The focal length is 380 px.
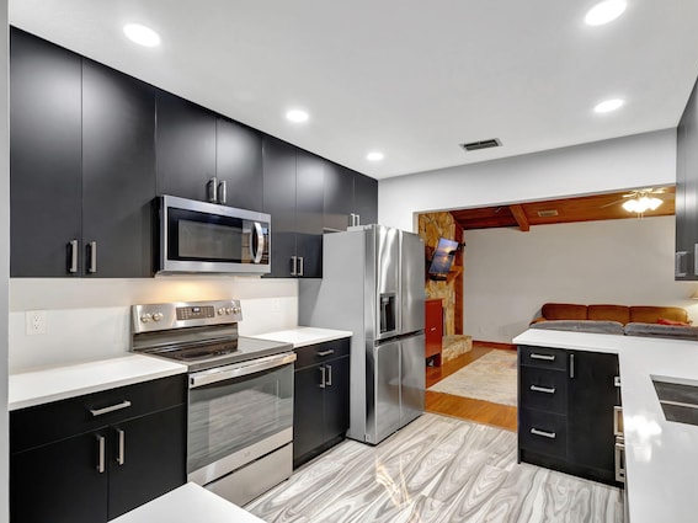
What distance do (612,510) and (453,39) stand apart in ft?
8.94

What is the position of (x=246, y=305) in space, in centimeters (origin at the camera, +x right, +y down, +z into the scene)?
(-82, 36, 311)

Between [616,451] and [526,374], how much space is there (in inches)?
25.9

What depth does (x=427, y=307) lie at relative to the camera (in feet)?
18.3

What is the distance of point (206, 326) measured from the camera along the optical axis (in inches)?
106

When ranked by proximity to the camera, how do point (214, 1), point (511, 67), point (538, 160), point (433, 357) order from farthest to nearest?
point (433, 357)
point (538, 160)
point (511, 67)
point (214, 1)

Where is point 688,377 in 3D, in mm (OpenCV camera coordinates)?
(1550, 528, 1703)

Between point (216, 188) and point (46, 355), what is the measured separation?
1.29 m

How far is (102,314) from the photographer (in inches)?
88.9

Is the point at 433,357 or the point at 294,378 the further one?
the point at 433,357

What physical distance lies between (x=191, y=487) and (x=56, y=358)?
1.67 metres

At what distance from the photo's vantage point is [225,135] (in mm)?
2648

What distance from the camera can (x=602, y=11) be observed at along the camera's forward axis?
1.54 meters

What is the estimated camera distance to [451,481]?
2.54m

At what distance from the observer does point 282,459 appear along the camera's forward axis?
253cm

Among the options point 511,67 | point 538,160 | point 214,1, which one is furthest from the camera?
point 538,160

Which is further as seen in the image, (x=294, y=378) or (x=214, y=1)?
(x=294, y=378)

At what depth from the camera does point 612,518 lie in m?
2.11

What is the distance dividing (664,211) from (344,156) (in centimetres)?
567

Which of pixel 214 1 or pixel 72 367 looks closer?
pixel 214 1

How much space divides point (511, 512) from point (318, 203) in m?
2.64

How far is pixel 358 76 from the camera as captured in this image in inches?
83.8

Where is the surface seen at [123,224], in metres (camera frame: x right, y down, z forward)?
(-1.22, -0.20, 2.11)
